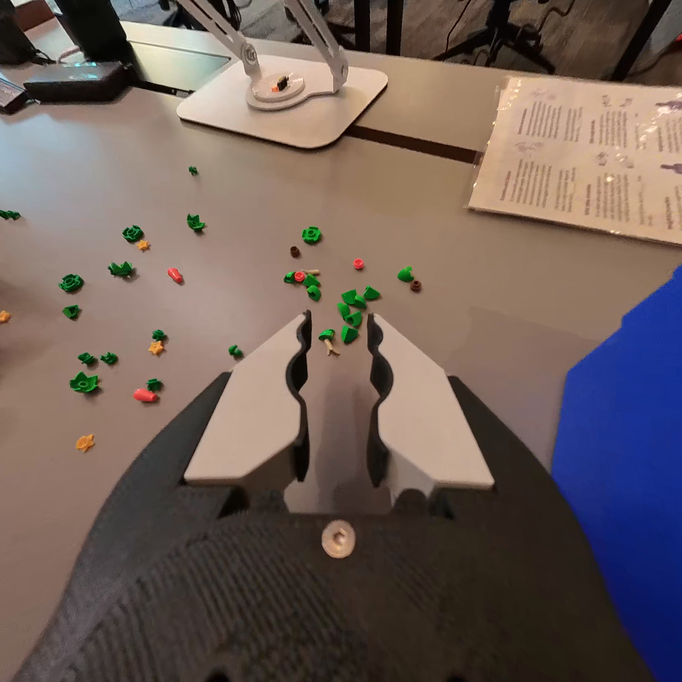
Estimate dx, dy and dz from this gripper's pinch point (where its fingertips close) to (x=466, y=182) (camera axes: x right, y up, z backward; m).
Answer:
(0.109, 0.123, -0.095)

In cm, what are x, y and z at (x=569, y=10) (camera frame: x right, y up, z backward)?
(151.5, 218.8, -189.6)

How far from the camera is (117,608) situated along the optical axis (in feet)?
0.14

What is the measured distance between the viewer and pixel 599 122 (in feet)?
0.87

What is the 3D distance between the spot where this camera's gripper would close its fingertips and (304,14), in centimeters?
28.4

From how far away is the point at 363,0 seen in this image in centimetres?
141.5

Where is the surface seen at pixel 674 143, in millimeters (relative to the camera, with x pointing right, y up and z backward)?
(283, 167, -243)

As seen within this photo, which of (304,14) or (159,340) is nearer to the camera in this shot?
(159,340)

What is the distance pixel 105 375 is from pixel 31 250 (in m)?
0.17

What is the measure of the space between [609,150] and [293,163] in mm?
280

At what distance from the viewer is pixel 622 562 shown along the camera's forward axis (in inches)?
3.11

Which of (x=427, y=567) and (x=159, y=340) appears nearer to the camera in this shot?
(x=427, y=567)

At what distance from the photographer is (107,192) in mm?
292

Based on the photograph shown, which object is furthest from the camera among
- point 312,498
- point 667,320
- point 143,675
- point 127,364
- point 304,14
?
point 304,14

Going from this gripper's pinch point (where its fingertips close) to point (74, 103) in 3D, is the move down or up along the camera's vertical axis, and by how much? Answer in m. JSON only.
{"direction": "up", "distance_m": 0.314}

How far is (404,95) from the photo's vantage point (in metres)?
0.32

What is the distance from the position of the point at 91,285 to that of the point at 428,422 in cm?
28.4

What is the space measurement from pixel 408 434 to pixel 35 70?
31.28 inches

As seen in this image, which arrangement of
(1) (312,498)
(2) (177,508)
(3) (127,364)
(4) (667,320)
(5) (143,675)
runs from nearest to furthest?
(5) (143,675), (2) (177,508), (4) (667,320), (1) (312,498), (3) (127,364)

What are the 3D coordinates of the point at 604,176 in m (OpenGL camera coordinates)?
(0.213, 0.133, -0.231)

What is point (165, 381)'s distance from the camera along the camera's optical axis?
0.19 m

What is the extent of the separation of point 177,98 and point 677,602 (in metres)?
0.56

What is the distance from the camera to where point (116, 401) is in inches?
7.24

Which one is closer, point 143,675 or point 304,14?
point 143,675

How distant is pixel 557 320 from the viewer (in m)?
0.18

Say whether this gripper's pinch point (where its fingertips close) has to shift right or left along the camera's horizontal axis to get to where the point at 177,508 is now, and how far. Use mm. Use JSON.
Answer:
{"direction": "left", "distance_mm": 33}

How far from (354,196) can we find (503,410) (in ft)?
0.68
